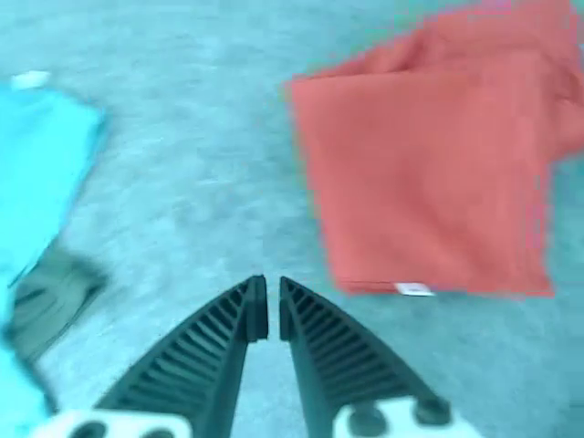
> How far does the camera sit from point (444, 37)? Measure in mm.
274 mm
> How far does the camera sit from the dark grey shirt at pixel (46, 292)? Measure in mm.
283 mm
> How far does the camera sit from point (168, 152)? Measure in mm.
297 mm
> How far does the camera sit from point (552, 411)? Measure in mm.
262 mm
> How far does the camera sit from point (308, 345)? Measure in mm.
102 mm
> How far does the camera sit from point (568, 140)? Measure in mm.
247 mm
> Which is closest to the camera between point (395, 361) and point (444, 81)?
Point (395, 361)
